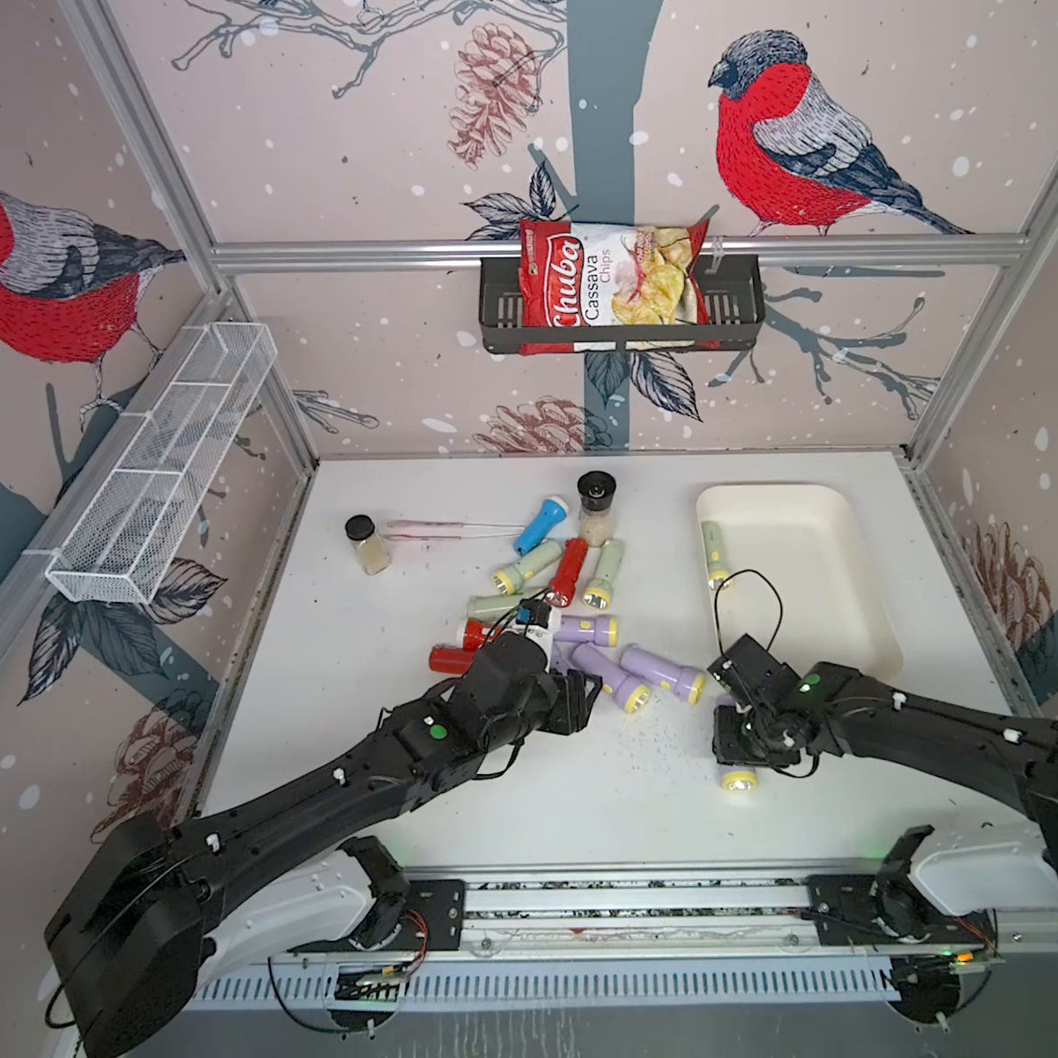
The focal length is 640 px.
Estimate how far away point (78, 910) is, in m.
0.438
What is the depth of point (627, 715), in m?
0.894
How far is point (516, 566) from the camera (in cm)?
103.1
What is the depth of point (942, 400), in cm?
116.3
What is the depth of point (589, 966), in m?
0.719
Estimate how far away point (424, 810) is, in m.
0.581
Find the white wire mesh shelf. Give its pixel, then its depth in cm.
(115, 547), 71.1 cm
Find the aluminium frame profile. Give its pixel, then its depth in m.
(730, 254), 0.958 m
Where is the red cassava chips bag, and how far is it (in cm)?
(571, 273), 88.6 cm
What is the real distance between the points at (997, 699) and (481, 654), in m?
0.780
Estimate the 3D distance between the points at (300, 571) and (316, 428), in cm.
30.2
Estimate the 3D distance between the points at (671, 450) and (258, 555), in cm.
79.0
